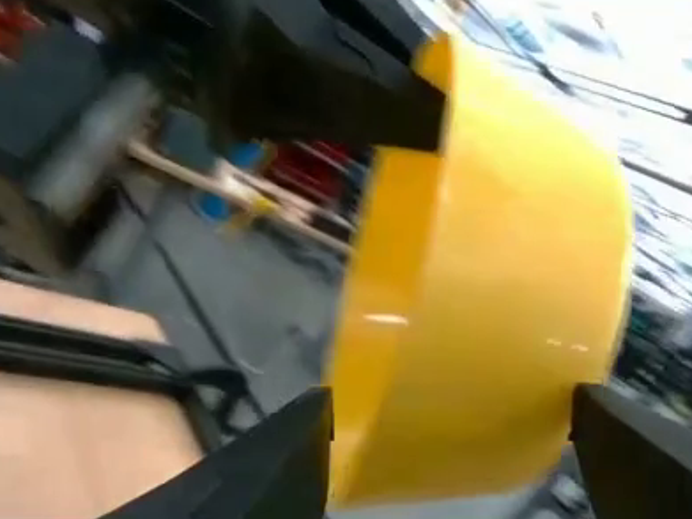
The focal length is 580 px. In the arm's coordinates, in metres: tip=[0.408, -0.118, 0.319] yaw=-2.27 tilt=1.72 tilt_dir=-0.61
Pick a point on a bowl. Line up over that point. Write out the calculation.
Bowl: pixel (489, 270)
Spot straight below the gripper: (448, 408)
Error right in the picture ≈ -0.007 m (measured in the arm's xy plane; from this camera angle, the point appears right of the landing spot)
Error up in the picture ≈ 0.001 m
Picture right, in the arm's axes = (cos(yaw), sin(yaw)) = (cos(-2.27), sin(-2.27)) = (-0.644, -0.765)
Picture up, in the arm's axes = (-sin(yaw), cos(yaw)) = (0.765, -0.644)
Move = error right × picture right + error up × picture up = -0.007 × (-0.644, -0.765) + 0.001 × (0.765, -0.644) = (0.005, 0.005) m
New position = tip + move = (0.408, -0.118) + (0.005, 0.005) = (0.413, -0.113) m
Length of the move = √(0.005² + 0.005²) = 0.007 m
Lined up to begin with (within 0.02 m)? 0.007 < 0.02, so yes
